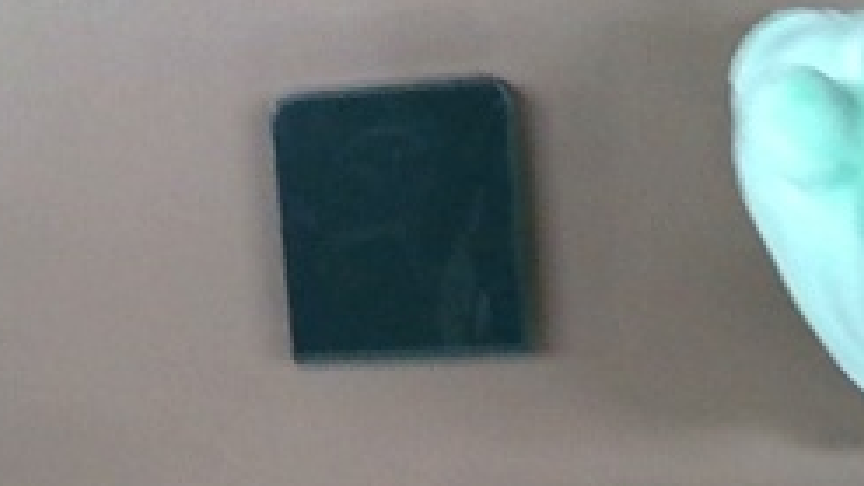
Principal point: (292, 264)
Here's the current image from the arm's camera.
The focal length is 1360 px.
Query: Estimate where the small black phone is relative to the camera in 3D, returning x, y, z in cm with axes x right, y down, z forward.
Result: (3.4, -1.4, 40.2)
